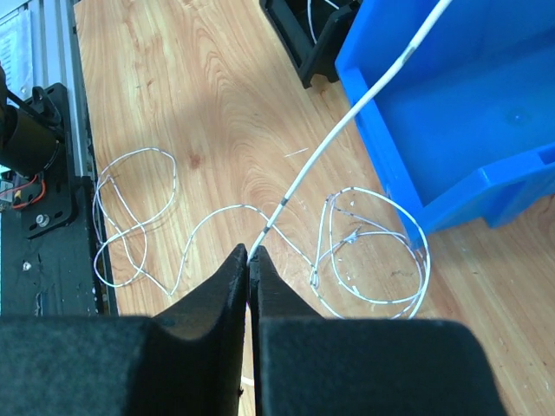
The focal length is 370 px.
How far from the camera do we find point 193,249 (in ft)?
1.124

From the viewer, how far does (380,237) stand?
0.970ft

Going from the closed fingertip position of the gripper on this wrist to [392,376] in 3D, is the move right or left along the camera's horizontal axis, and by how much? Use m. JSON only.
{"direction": "right", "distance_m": 0.020}

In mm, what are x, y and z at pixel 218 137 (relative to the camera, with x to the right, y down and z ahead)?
(-60, -71, 374)

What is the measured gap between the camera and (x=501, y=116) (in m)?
0.294

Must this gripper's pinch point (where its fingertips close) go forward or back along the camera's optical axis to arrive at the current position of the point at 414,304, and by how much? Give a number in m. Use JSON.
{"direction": "forward", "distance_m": 0.124}

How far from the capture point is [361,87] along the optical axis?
0.917 feet

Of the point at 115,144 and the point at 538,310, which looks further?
the point at 115,144

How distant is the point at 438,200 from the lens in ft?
0.681

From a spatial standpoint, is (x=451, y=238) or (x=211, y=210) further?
(x=211, y=210)

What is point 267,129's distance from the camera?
1.179 ft

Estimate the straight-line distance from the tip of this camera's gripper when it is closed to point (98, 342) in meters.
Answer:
0.117

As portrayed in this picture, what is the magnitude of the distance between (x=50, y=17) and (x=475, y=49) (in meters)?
0.568

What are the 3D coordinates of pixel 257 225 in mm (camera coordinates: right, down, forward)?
(-18, 16, 331)

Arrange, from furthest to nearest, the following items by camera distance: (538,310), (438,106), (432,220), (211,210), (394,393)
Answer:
(211,210), (438,106), (538,310), (432,220), (394,393)

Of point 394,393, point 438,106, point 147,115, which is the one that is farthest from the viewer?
point 147,115

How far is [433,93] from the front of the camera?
316mm

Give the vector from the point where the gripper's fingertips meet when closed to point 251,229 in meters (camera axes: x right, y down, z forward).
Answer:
(-0.013, 0.000, 0.183)

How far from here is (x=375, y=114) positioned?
0.884ft

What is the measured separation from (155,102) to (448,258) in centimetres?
33.7

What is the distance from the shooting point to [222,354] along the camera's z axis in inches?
2.50

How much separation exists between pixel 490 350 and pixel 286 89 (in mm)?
275

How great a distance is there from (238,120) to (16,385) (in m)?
0.359

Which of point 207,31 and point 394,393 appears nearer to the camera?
point 394,393

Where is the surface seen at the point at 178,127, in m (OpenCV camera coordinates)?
(-0.106, -0.086, 0.394)

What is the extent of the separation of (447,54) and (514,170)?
164mm

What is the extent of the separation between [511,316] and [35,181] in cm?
47.5
